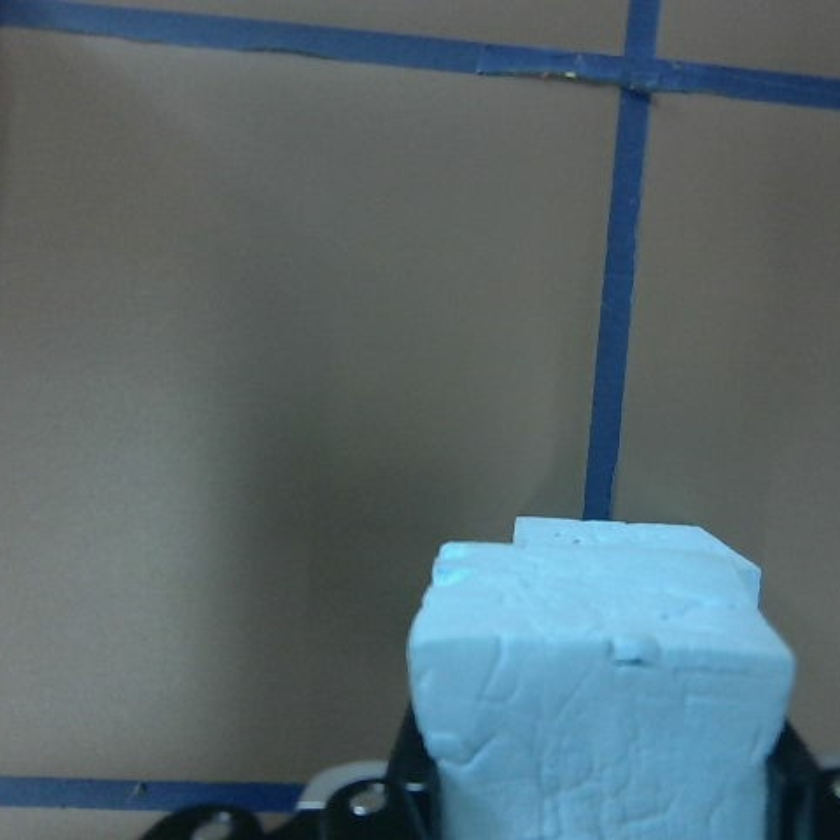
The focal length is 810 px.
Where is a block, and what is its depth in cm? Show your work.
Location: (599, 672)
Opposite edges: (410, 679), (791, 679)
Size in the image = 791 - 410 = 381 px
Actual size ~ 5.9 cm
Depth = focal length * actual size / size in the image = 810 * 5.9 / 381 = 12.5 cm
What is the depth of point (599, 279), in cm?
25.8
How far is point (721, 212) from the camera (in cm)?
25.9
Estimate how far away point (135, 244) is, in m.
0.25
